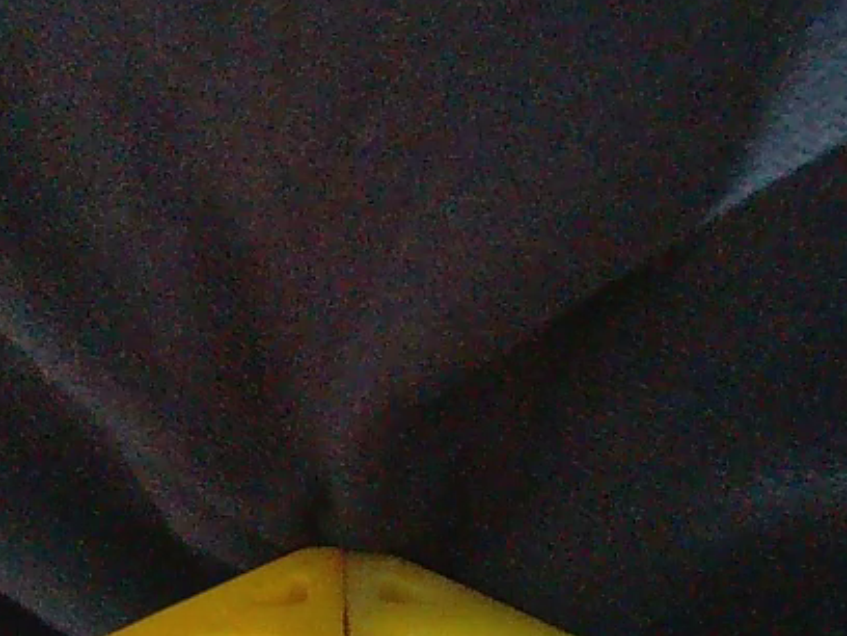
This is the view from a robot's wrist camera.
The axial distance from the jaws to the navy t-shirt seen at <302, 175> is 8 mm.
